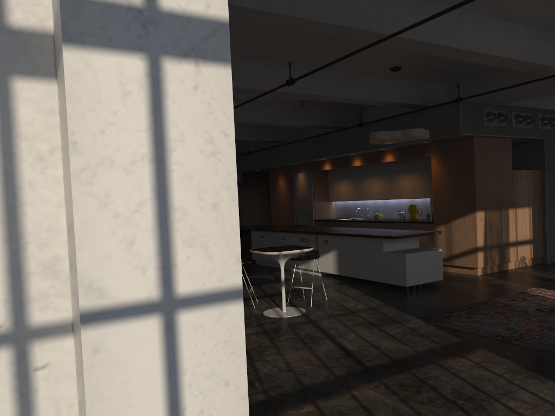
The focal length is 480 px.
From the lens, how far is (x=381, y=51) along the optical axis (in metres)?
7.70

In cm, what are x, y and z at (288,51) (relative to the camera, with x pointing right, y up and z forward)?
(-15, 261, 747)

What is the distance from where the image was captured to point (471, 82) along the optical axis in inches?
387

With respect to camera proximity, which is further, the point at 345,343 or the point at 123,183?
the point at 345,343

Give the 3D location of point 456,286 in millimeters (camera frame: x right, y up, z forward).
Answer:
(2778, -1191, 8427)

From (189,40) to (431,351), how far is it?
14.9 ft

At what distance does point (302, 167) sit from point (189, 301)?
1324cm

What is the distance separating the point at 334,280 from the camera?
9.56 metres

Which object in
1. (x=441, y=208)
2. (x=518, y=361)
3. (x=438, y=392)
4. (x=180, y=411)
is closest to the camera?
(x=180, y=411)

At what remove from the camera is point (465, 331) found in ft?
18.5

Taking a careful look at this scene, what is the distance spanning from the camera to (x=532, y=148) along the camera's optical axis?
1056 cm

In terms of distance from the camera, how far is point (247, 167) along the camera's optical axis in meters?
16.3

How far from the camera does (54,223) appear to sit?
3.82 feet

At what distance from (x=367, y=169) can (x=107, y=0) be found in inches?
466

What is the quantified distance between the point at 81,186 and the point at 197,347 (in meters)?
0.48

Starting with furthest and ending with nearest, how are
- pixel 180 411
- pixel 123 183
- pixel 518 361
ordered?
1. pixel 518 361
2. pixel 180 411
3. pixel 123 183

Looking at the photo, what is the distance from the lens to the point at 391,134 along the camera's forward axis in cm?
849

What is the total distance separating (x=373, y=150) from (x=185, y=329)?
1033 centimetres

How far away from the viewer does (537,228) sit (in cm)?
1036

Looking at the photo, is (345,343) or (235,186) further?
(345,343)

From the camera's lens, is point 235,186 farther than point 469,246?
No

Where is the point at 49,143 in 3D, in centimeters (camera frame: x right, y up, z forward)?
(-60, 18, 116)

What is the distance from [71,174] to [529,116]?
34.2 ft
